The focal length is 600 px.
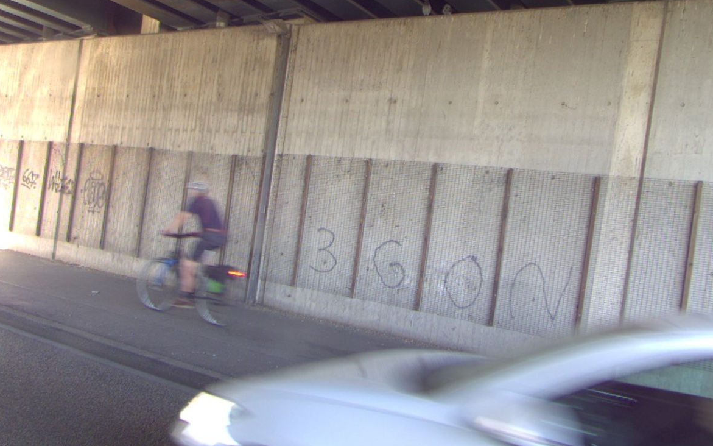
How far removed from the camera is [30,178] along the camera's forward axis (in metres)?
13.1

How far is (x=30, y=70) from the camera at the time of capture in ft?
43.9

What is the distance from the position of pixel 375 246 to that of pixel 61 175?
7647 mm

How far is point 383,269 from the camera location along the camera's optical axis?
8757mm

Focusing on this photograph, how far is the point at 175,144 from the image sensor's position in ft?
36.0

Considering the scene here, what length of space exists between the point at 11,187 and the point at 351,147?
888 centimetres

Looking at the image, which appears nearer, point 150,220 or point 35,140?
point 150,220

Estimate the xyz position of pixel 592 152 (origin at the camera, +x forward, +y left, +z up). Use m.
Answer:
(7.54, -2.90, 0.84)

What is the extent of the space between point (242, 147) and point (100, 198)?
3.67 metres

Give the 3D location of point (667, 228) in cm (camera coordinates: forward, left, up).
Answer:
(707, -357, -6)

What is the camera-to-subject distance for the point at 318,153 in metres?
9.45

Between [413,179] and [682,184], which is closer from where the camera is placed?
[682,184]

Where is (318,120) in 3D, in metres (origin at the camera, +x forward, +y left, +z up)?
(9.52, 0.61, 1.54)

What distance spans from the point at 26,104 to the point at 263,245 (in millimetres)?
7448

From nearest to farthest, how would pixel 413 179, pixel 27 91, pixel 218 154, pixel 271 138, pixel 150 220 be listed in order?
pixel 413 179
pixel 271 138
pixel 218 154
pixel 150 220
pixel 27 91

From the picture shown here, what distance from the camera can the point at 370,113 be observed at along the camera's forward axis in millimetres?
9075

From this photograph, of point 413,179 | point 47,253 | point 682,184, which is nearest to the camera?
point 682,184

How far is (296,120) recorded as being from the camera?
9.71 m

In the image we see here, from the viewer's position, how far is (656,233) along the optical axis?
713cm

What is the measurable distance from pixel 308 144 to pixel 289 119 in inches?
22.9

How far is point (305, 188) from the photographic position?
9.47m

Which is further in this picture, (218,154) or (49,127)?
(49,127)

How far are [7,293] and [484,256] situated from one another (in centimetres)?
666
